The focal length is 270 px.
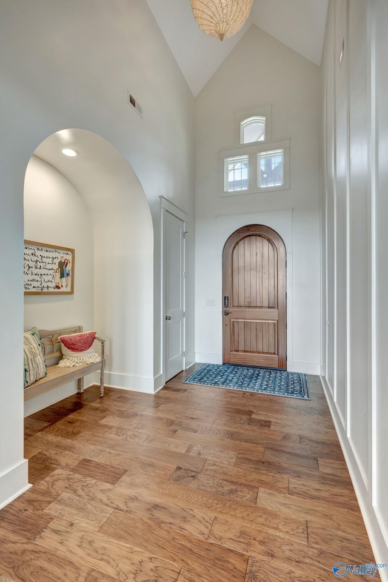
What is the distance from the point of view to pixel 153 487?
1864mm

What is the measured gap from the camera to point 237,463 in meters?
2.12

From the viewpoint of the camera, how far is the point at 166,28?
376 cm

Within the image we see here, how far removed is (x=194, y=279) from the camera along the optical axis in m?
5.13

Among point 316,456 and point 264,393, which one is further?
point 264,393

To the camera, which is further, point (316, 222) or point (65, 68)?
point (316, 222)

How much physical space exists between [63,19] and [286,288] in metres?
4.11

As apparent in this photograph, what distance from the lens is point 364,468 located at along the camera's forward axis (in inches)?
66.4

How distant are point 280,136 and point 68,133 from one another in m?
3.63

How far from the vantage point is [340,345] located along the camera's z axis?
250 centimetres

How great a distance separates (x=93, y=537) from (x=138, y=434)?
3.44 feet

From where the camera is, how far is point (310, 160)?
4469 mm

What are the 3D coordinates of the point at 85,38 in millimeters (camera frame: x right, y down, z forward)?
(-972, -2256, 2441)

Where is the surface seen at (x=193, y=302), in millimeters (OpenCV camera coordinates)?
(-6, 220, 5074)

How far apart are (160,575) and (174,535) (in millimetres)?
223

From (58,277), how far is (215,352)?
2951mm

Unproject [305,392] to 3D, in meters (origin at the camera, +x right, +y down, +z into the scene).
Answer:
(1.45, 1.33, 3.57)

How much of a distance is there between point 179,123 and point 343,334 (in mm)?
4064

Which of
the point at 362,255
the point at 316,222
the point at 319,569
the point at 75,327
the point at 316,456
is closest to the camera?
the point at 319,569

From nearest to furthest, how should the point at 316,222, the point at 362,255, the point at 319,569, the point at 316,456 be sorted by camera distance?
the point at 319,569 → the point at 362,255 → the point at 316,456 → the point at 316,222

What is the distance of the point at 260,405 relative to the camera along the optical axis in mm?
3199

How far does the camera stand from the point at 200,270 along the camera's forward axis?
5105mm

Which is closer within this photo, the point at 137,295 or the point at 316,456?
the point at 316,456
